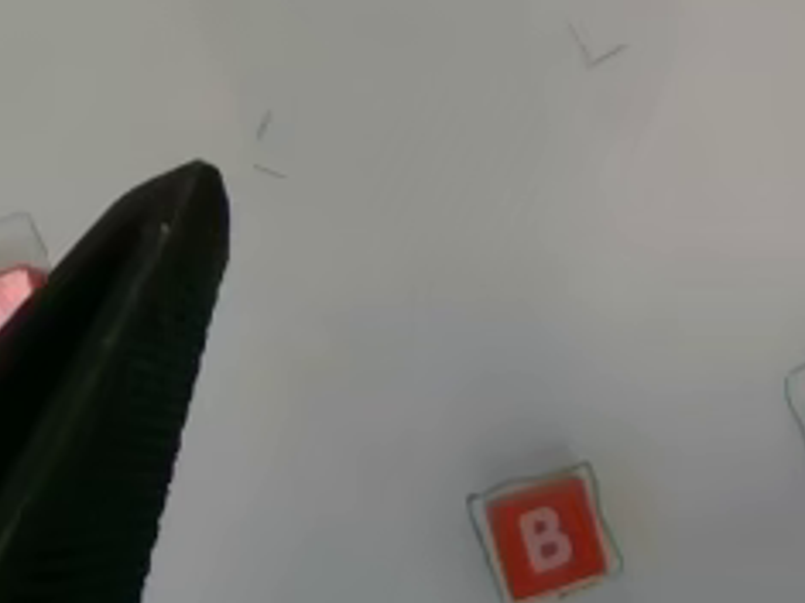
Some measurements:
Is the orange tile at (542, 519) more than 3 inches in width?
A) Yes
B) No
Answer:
B
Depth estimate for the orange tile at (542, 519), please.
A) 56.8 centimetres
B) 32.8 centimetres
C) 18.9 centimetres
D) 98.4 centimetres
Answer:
B
